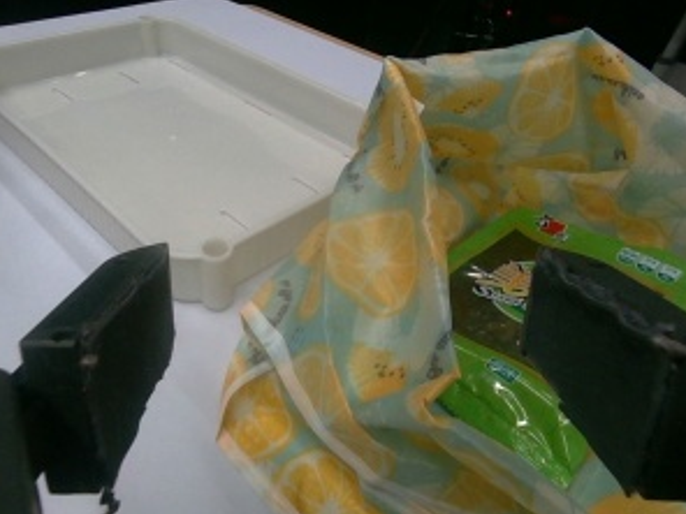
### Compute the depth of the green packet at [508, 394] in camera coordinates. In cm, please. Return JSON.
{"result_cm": 21.1}

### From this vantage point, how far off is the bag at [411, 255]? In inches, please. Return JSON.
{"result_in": 7.3}

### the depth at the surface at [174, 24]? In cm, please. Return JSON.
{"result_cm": 47.3}

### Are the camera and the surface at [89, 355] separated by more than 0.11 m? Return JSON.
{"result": false}

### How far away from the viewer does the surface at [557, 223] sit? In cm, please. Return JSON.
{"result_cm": 29.8}

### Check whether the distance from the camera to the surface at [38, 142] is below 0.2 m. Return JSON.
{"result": false}

